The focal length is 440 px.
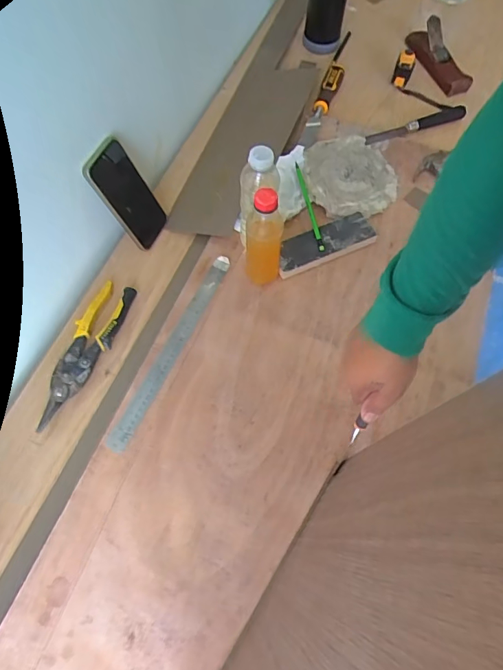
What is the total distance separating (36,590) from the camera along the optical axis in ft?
1.715

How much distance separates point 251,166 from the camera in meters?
0.588

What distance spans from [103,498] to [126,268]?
1.189ft

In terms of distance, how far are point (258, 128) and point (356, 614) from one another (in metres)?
0.975

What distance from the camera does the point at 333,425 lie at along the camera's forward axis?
61.7 centimetres

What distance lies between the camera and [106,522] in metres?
0.558

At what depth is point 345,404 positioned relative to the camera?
0.627 meters

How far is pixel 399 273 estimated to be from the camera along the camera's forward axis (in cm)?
43.1

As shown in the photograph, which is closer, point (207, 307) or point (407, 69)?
point (207, 307)

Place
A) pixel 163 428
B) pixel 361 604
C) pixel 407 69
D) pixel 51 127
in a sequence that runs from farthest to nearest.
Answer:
1. pixel 51 127
2. pixel 407 69
3. pixel 163 428
4. pixel 361 604

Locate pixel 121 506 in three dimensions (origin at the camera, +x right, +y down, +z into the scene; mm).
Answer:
(-167, 220, 565)

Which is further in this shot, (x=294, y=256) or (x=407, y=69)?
(x=407, y=69)

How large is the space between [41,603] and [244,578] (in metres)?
0.240

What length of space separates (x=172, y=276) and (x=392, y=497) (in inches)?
21.80

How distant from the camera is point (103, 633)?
19.98 inches

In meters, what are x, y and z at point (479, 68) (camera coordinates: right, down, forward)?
(0.498, -0.580, 0.958)

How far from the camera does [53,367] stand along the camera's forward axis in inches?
25.31

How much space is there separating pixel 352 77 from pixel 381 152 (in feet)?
0.782

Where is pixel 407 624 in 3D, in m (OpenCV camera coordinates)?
(0.064, 0.118, 0.179)

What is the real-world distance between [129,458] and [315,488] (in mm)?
252

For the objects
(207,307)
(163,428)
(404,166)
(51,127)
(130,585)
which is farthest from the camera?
(51,127)

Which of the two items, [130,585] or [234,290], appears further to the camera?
[234,290]

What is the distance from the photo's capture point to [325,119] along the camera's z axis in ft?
2.884
